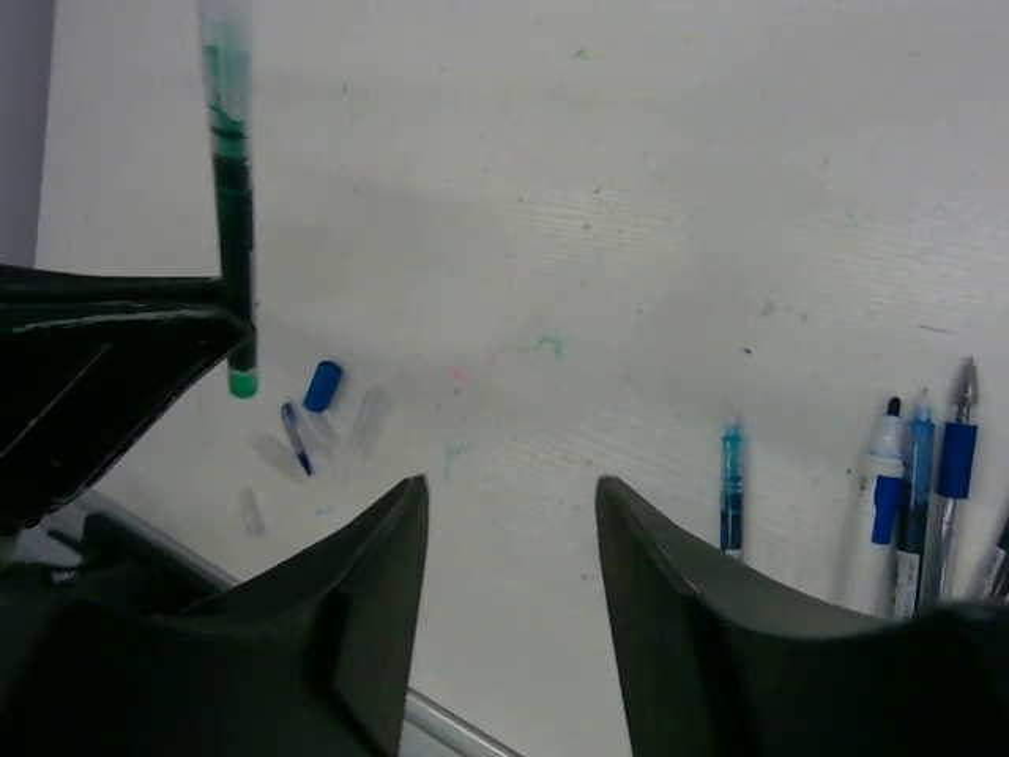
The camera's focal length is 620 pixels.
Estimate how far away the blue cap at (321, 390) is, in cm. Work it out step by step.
Physical span ≈ 3.3 cm
Edges: (314, 410), (333, 362)
Apparent span = √((333 − 314)² + (410 − 362)²) = 52 px
Depth = focal length × physical span ÷ apparent span = 620 × 3.3 ÷ 52 = 39.3 cm
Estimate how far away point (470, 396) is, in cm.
35.0
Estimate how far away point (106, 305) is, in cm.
16.9
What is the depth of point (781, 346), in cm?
27.2
